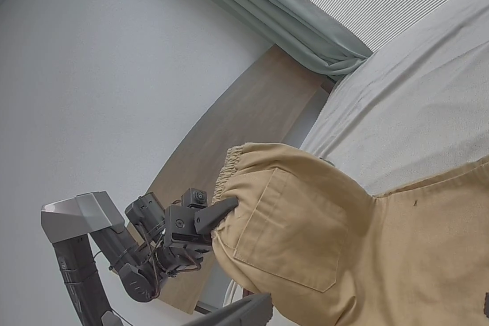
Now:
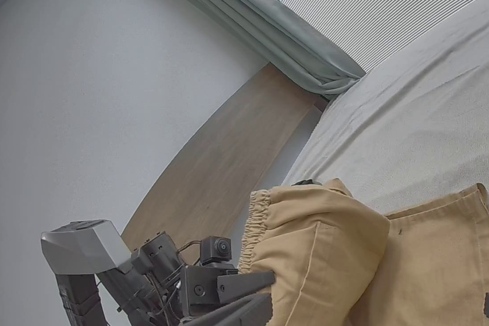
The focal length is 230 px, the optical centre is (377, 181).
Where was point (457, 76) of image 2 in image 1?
[469, 50]
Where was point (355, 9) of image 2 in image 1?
out of view
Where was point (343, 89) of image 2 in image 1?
[351, 69]
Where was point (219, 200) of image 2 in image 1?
hidden
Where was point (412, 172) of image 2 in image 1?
[426, 144]
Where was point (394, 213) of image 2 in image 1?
[409, 185]
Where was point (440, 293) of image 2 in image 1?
[460, 263]
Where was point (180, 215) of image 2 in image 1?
hidden
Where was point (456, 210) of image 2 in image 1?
[474, 179]
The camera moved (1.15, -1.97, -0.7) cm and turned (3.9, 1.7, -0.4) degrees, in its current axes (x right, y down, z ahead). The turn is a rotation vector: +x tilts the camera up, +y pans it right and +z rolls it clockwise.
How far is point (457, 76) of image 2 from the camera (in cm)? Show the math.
In image 1: (469, 50)
Lens distortion: too large to triangulate
Estimated depth: about 47.8 cm
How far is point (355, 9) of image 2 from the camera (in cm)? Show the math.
In image 1: out of view, so can't triangulate
Estimated depth: about 106.8 cm
